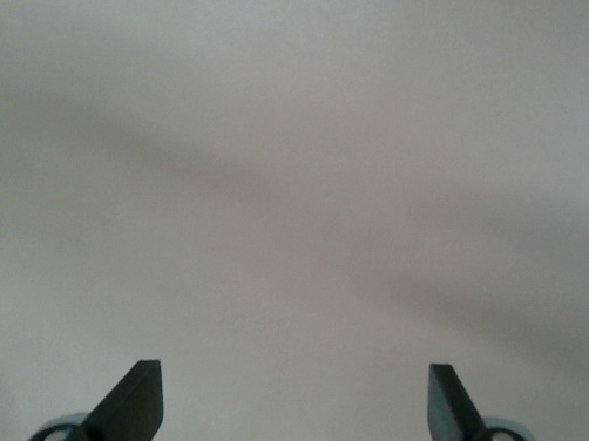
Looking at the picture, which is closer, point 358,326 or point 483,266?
point 483,266

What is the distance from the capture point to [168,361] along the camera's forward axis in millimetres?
540

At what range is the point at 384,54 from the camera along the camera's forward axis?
386mm

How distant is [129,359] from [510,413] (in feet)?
1.406

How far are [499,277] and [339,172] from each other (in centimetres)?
18.1

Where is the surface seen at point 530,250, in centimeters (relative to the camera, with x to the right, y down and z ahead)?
(21.8, 2.8, 40.3)

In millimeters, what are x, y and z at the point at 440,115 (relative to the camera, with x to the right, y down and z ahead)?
(129, -93, 389)

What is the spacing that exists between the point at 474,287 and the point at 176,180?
1.030 ft

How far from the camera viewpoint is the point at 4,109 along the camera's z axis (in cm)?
49.5

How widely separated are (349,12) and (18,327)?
20.89 inches

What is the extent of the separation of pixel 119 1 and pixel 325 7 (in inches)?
7.76

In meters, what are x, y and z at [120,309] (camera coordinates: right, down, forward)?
(-0.197, 0.101, 0.535)

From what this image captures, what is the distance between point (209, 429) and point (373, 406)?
0.203 meters

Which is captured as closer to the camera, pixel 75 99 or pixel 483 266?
pixel 483 266

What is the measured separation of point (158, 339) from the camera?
53.4cm

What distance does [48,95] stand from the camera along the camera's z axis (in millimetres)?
478

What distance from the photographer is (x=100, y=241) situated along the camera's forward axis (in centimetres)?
51.4

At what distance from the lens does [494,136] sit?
38.3 cm

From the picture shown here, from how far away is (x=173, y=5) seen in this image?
1.376 feet

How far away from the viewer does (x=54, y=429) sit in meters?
0.114

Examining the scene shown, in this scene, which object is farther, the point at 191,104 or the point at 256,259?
the point at 256,259
